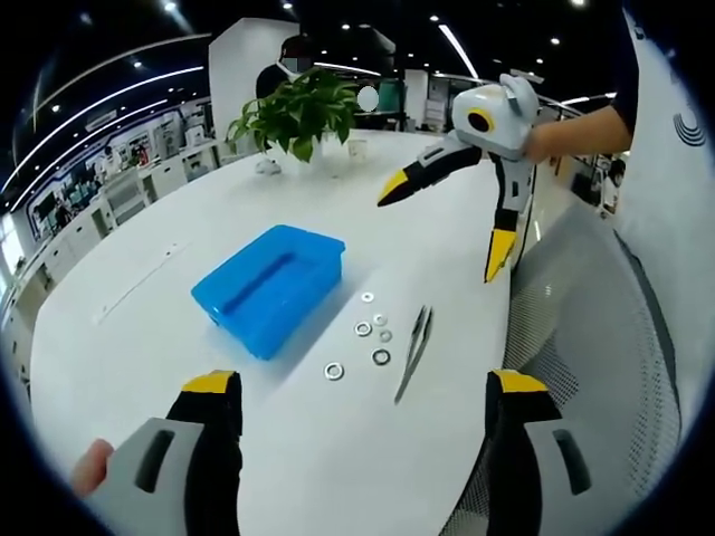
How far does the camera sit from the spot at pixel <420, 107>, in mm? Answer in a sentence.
Relative to the camera, the spot at pixel <420, 107> sits at a depth of 5319 millimeters.
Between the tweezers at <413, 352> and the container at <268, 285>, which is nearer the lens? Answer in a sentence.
Between the container at <268, 285> and the tweezers at <413, 352>, the one that comes first in depth is the tweezers.
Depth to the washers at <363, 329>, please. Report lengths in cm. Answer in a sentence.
The washers at <363, 329> lies at roughly 25.7 centimeters from the camera.
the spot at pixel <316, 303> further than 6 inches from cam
yes
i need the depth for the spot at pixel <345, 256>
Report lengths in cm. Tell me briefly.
The spot at pixel <345, 256> sits 36.1 centimeters from the camera.
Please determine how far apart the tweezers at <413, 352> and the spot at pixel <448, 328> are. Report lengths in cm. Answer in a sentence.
The estimated distance from the spot at pixel <448, 328> to the tweezers at <413, 352> is 5.3 centimeters.
